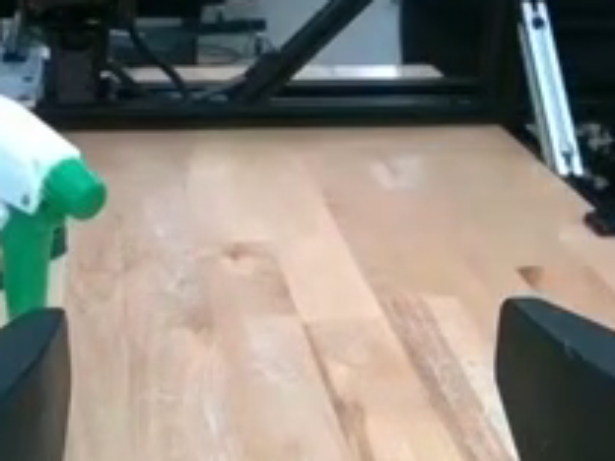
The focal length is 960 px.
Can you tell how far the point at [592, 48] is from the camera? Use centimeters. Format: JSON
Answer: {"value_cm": 91.8}
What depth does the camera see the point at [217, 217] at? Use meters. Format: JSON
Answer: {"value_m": 0.624}
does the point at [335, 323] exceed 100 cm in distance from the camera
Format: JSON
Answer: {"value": false}
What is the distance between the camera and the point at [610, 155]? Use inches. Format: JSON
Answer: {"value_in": 34.0}
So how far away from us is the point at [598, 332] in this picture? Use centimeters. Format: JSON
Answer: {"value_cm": 9.9}
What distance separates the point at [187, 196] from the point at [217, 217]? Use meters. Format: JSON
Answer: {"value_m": 0.037}
